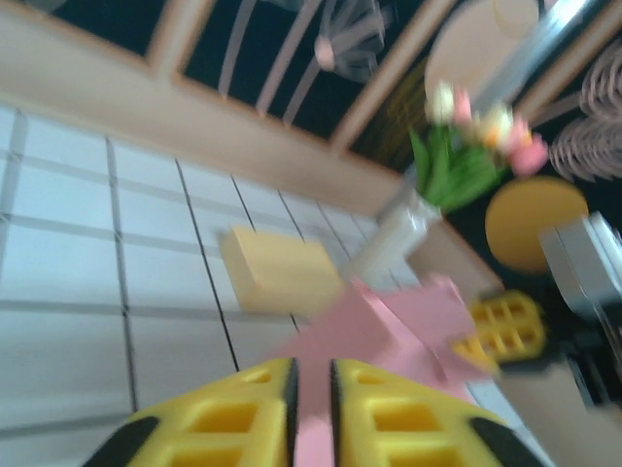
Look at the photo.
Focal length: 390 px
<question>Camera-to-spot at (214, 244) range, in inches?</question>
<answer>Roughly 19.7 inches</answer>
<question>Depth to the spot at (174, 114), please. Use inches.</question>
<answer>Roughly 23.1 inches</answer>
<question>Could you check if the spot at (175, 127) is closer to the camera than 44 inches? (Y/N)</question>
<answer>Y</answer>
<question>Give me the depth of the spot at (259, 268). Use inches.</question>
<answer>Roughly 17.6 inches</answer>
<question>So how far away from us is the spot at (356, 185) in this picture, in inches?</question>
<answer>Roughly 33.8 inches</answer>
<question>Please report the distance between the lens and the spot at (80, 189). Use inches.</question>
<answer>Roughly 17.1 inches</answer>
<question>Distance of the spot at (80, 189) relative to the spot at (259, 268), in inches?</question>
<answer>Roughly 8.8 inches</answer>
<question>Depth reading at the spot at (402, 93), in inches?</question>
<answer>Roughly 29.1 inches</answer>
